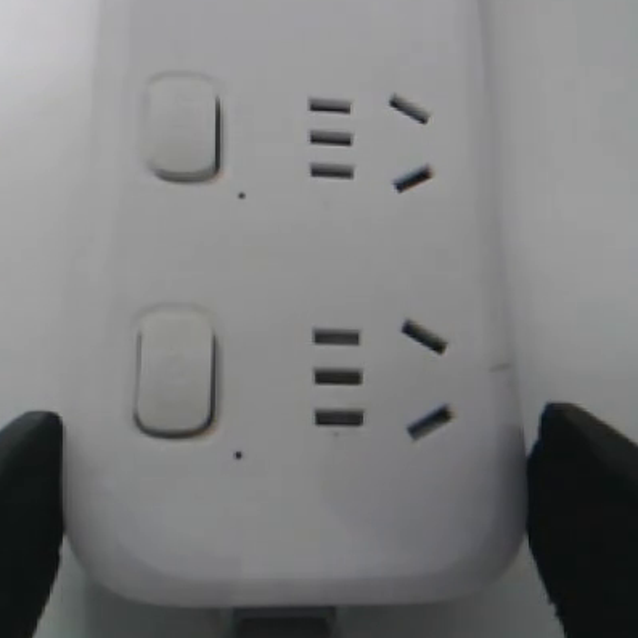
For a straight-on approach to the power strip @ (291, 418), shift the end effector 0.2 cm to the left and 1.2 cm up.
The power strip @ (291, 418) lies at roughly 11.8 cm from the camera.
